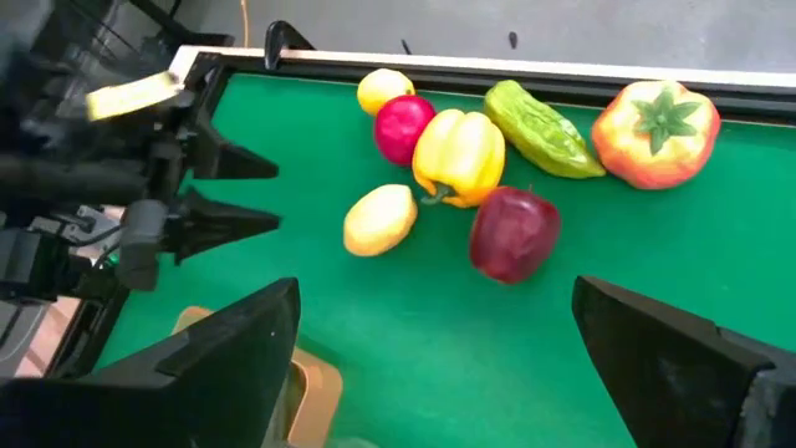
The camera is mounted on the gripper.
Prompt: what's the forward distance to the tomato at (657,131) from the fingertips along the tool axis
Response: About 19.3 cm, forward only.

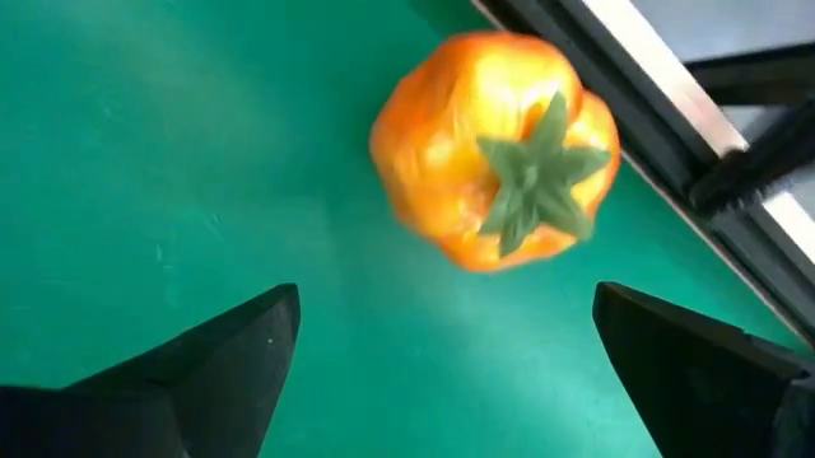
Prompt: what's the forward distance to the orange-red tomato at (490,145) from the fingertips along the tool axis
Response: About 2.2 cm, forward only.

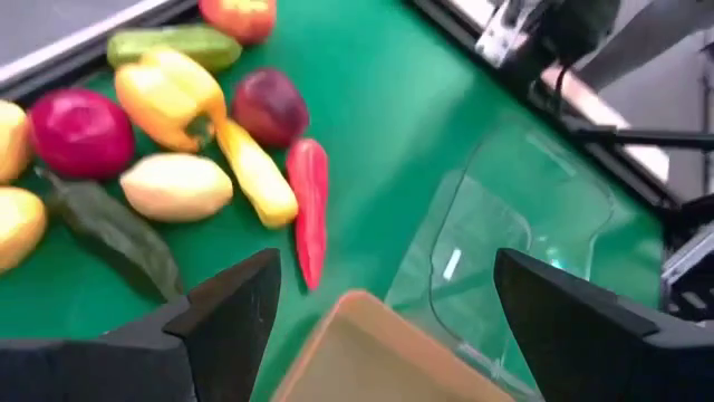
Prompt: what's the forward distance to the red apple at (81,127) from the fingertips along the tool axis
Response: About 17.4 cm, forward only.

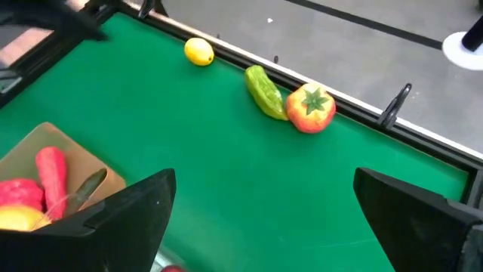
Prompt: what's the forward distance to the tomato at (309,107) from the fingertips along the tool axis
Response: About 28.6 cm, forward only.

